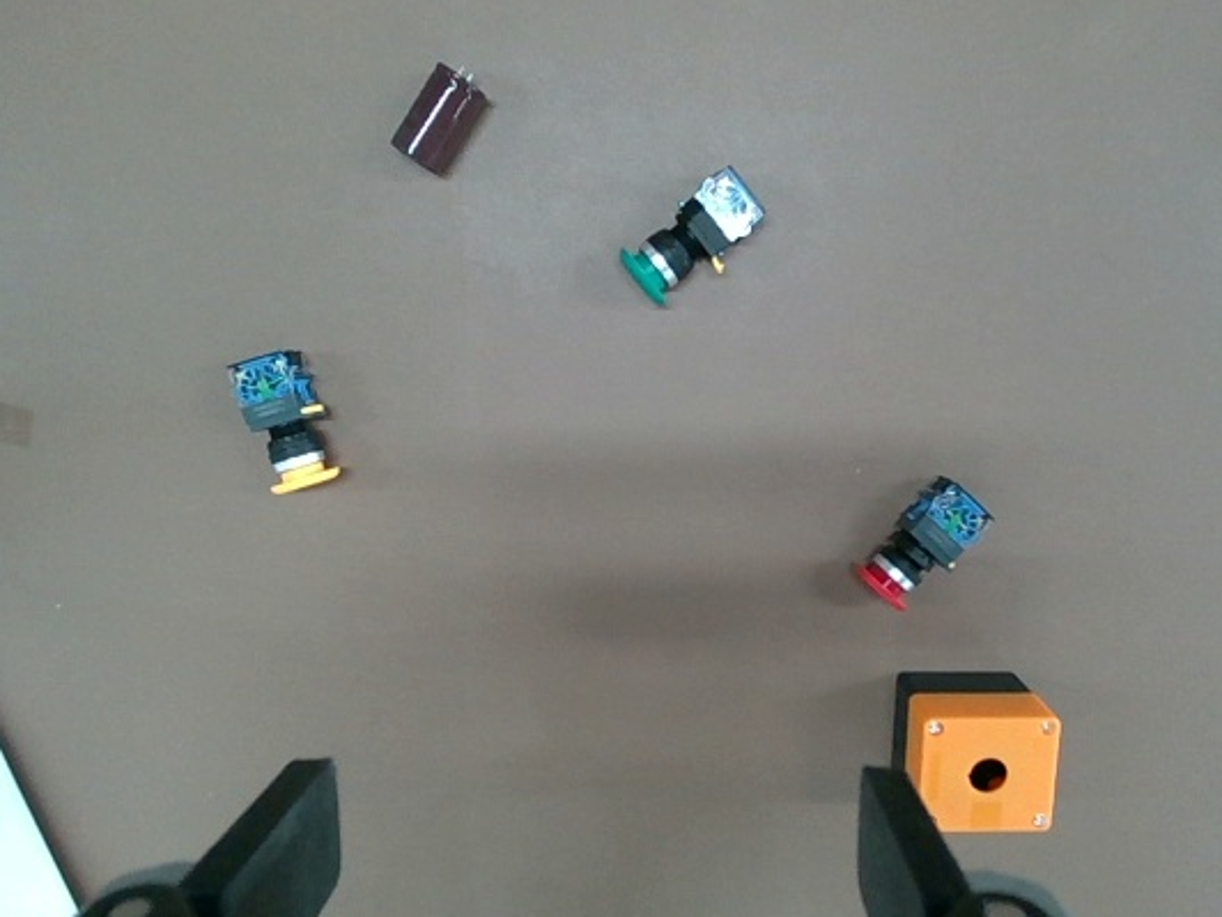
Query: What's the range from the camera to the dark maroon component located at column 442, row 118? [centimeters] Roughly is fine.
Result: about 47 cm
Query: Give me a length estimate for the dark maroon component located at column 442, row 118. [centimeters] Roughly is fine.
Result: about 5 cm
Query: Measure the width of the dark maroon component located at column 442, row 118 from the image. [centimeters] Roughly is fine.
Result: about 3 cm
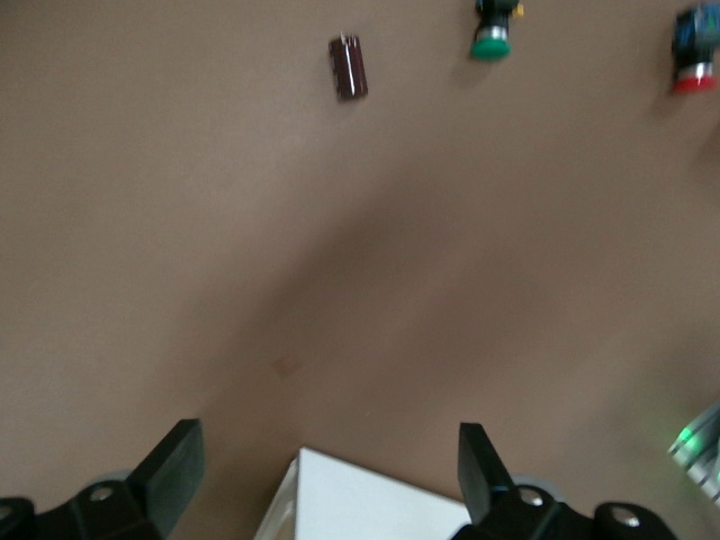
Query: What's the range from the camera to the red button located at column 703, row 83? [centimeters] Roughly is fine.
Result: about 45 cm
